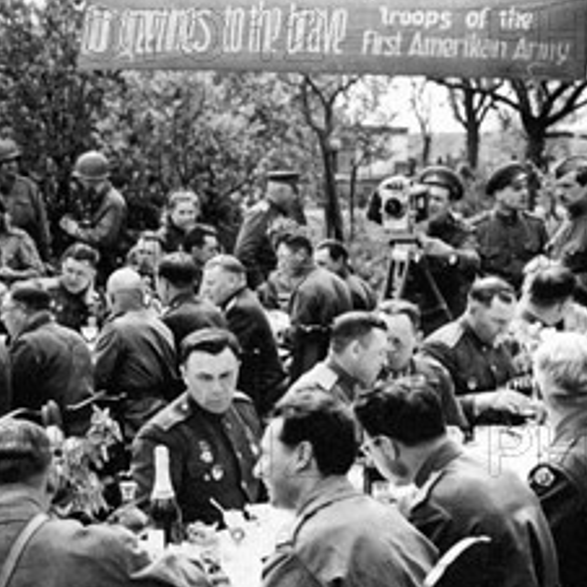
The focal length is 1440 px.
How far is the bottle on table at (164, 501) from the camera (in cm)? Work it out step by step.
Edges: (155, 446), (171, 545)
True size ≈ 33.2 cm
Size in the image = √((171 − 155)² + (545 − 446)²) = 100 px
Distance = focal length × true size ÷ size in the image = 1440 × 33.2 ÷ 100 = 478.1 cm
